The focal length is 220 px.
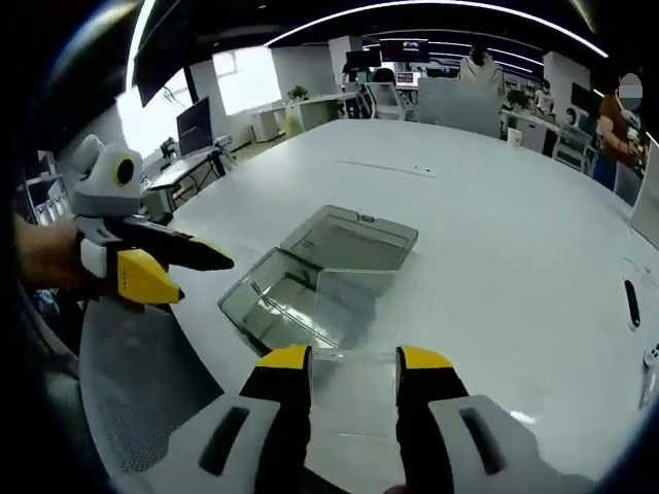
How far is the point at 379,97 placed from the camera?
6.223 feet

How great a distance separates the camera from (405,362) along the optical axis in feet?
0.279

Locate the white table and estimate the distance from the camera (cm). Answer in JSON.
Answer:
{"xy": [494, 206], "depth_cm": 37.2}

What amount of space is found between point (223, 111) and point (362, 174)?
460.7 centimetres

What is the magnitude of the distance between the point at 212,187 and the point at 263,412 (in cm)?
83.5

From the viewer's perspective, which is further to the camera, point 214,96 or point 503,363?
point 214,96

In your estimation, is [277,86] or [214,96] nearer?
[214,96]

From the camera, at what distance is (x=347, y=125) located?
101.5cm

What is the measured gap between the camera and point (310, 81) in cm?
430.9

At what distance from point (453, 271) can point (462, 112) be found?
40.75 inches

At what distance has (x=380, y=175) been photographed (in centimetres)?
51.0

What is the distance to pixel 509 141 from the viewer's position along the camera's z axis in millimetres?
643

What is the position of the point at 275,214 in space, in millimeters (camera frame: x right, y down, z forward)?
(-155, -79, 448)

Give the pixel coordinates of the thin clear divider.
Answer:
[350,334]

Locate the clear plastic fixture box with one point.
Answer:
(293,298)

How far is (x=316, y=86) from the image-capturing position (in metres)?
4.503

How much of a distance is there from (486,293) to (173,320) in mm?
493

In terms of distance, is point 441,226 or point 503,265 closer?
point 503,265

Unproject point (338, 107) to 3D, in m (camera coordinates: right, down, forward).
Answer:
(-0.178, -2.934, 3.747)

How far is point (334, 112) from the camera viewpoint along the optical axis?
12.242 ft
